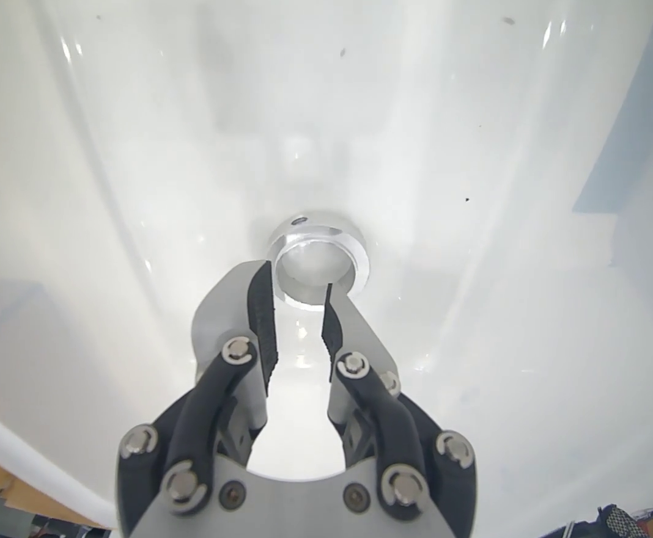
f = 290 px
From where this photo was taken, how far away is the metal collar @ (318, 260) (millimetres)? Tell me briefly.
In camera coordinates, the metal collar @ (318, 260) has a depth of 147 mm.
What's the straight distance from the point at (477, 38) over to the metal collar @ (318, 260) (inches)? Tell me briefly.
The point at (477, 38) and the metal collar @ (318, 260) are 4.0 in apart.
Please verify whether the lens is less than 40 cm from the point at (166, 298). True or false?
True.
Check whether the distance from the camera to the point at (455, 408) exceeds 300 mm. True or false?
False.
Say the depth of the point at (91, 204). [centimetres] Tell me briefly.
The distance from the camera to the point at (91, 204) is 13.0 cm.
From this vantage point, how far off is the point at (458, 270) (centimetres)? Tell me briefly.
The point at (458, 270) lies at roughly 15.5 cm from the camera.
